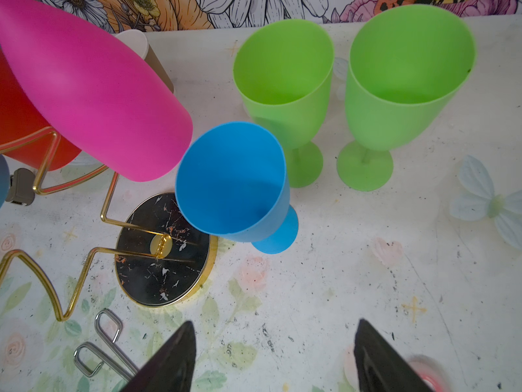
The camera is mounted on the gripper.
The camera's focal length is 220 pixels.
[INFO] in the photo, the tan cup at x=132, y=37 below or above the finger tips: above
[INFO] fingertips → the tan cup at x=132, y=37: 44.7 cm
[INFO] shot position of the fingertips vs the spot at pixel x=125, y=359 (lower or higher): higher
